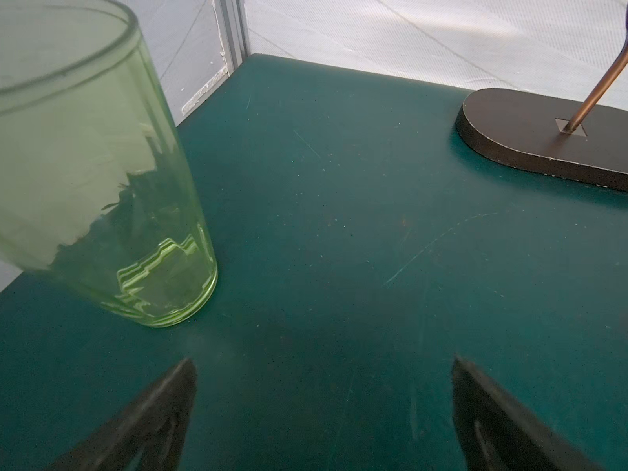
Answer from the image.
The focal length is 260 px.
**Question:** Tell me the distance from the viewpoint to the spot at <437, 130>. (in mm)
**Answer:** It's about 290 mm away.

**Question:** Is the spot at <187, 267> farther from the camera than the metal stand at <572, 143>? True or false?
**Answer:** False.

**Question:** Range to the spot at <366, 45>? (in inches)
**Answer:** It's 14 in away.

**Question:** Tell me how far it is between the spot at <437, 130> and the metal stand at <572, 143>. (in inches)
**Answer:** 5 in or so.

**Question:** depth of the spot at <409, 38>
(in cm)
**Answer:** I'd estimate 35 cm.

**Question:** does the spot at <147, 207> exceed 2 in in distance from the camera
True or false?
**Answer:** True.

